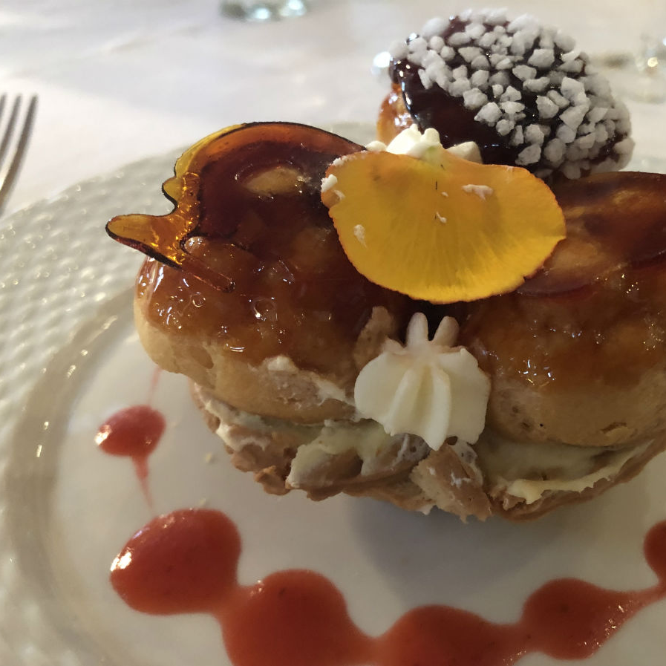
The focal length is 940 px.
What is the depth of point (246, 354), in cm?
14.4
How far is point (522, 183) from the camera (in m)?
0.146
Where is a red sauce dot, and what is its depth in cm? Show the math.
Pixel: (578, 615)
Edge pixels: (521, 629), (664, 592)
Size in the image = sqrt((664 - 521)^2 + (629 - 592)^2) = 148 px
Physical size: about 2.5 cm
Depth = focal length * physical size / size in the image = 940 * 2.5 / 148 = 15.9 cm
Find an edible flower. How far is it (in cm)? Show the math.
Pixel: (440, 220)
Edge pixels: (321, 197), (557, 241)
Size in the image = sqrt((557 - 321)^2 + (241 - 197)^2) = 240 px
Physical size: about 3.6 cm
Depth = focal length * physical size / size in the image = 940 * 3.6 / 240 = 14.1 cm
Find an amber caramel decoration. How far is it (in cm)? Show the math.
Pixel: (229, 192)
Edge pixels: (138, 249), (321, 130)
Size in the image = sqrt((321 - 138)^2 + (249 - 130)^2) = 218 px
Physical size: about 3.5 cm
Depth = focal length * physical size / size in the image = 940 * 3.5 / 218 = 15.1 cm
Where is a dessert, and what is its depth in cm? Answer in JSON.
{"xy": [446, 288], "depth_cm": 13.5}
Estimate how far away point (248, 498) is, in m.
0.176
